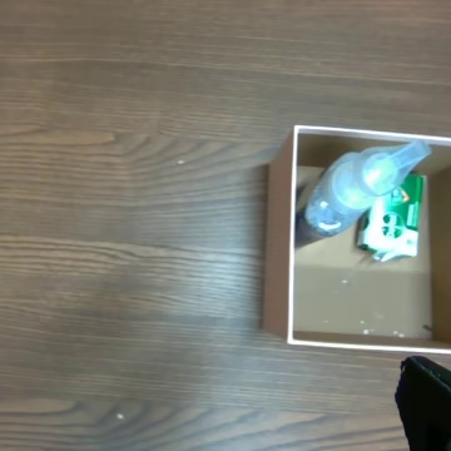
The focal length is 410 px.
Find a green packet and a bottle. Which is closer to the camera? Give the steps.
Green packet: pixel (391, 219), depth ≈ 41.8 cm
Bottle: pixel (366, 173), depth ≈ 29.1 cm
Compare the depths: 29.1 < 41.8
Answer: bottle
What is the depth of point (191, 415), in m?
0.408
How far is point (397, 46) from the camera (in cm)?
49.2
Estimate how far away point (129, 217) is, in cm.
43.9
